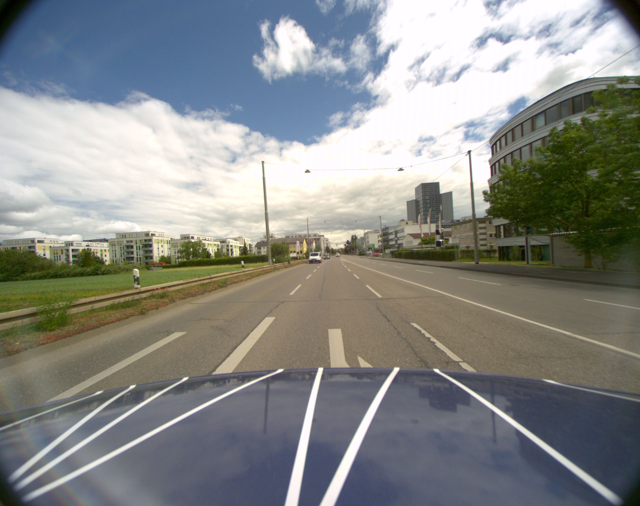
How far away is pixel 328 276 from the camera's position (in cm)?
1668

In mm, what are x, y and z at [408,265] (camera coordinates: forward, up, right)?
(25813, -1162, 10030)

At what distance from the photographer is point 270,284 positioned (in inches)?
506

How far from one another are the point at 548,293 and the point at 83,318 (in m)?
14.0

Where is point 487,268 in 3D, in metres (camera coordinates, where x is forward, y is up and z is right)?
(16.72, -0.99, 12.38)

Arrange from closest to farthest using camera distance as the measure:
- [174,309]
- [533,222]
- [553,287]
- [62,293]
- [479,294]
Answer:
[174,309]
[479,294]
[553,287]
[533,222]
[62,293]

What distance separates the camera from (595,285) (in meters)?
8.93

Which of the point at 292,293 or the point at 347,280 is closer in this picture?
the point at 292,293

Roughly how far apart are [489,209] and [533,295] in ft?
40.0

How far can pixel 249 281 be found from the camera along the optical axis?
13.5 metres

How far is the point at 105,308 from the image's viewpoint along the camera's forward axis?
5.63 meters

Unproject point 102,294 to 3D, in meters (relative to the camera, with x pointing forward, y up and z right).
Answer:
(23.27, -4.02, -22.62)

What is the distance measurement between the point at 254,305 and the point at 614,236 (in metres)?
18.8

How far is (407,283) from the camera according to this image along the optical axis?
11.7 metres

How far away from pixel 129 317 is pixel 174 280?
96.4 feet

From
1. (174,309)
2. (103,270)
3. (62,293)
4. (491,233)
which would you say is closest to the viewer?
(174,309)

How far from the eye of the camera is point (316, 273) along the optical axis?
19.2 m

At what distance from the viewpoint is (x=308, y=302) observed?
7.87 metres

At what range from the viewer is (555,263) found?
16796mm

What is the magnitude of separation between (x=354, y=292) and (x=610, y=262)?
13621mm

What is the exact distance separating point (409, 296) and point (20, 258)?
10622 centimetres

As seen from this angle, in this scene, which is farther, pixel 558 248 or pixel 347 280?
pixel 558 248

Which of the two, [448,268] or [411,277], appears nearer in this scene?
[411,277]
